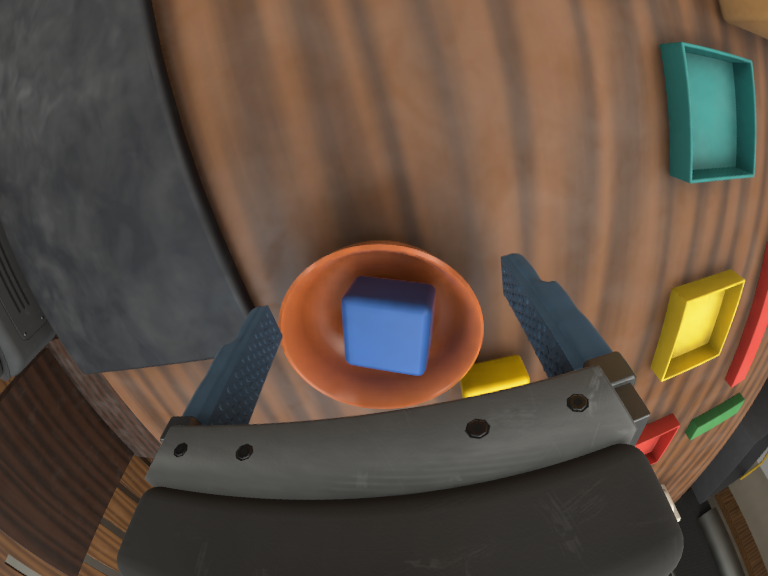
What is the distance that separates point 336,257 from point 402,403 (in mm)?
113

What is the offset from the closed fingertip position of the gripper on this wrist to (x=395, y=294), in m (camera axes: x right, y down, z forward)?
(0.006, -0.002, 0.033)

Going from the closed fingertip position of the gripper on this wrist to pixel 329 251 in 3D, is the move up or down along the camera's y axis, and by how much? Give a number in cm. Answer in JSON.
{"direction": "up", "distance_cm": 2.9}

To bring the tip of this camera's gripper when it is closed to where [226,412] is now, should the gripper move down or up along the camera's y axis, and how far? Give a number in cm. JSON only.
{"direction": "down", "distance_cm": 3.9}

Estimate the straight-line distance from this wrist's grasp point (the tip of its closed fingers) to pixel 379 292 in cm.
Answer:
3.5

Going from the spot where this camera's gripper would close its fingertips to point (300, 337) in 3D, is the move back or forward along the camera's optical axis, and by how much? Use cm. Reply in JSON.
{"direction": "forward", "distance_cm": 5.3}

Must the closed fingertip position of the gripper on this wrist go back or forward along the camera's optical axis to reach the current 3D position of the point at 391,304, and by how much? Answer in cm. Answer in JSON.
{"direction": "forward", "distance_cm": 2.6}

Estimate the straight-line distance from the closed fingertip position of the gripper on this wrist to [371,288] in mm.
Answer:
40

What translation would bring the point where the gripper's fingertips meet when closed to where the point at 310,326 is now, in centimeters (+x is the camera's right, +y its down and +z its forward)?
(-4.8, 2.0, 6.2)

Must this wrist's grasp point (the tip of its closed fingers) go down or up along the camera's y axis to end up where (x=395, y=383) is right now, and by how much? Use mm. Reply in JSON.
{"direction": "down", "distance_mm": 62}

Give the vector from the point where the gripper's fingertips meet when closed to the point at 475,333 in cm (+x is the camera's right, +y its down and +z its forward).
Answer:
(5.3, 2.1, 3.4)

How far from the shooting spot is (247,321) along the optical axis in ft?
0.476

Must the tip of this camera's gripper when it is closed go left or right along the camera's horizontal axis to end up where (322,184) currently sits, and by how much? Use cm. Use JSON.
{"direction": "left", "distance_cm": 3.7}

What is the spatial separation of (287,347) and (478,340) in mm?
114

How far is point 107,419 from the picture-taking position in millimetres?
823

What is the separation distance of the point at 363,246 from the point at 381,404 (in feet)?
0.378

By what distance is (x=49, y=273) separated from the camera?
0.677 feet

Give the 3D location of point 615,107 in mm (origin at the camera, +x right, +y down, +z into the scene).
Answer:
(149, -116, 157)

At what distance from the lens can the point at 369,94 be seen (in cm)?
16.5

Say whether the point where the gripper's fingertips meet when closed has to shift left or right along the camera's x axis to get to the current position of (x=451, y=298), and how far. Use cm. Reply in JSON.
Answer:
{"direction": "right", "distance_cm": 4.2}
